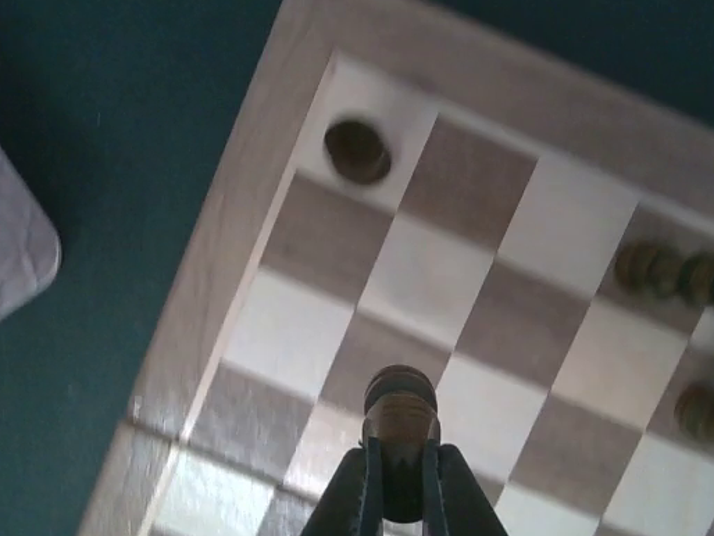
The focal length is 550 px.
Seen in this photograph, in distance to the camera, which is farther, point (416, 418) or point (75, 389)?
point (75, 389)

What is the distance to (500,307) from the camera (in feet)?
0.502

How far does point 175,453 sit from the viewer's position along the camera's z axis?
16.4 centimetres

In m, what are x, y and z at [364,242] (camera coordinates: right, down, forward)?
(0.002, -0.007, 0.155)

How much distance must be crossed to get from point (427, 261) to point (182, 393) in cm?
8.2

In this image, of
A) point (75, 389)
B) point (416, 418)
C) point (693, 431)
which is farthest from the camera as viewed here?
point (75, 389)

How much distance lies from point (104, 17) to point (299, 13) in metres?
0.073

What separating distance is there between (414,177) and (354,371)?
58mm

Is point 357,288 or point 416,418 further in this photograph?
point 357,288

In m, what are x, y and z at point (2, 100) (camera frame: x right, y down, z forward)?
(-0.117, -0.055, 0.186)

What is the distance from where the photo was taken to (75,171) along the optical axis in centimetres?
18.6

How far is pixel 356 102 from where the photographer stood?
0.152 m

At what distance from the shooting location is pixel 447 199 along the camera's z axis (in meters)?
0.152

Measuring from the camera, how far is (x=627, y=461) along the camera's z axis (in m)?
0.153

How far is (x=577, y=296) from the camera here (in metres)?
0.151

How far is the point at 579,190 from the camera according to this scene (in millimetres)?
149

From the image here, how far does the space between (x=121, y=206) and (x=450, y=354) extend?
119 millimetres

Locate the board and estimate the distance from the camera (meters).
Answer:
(225, 271), 0.158 meters
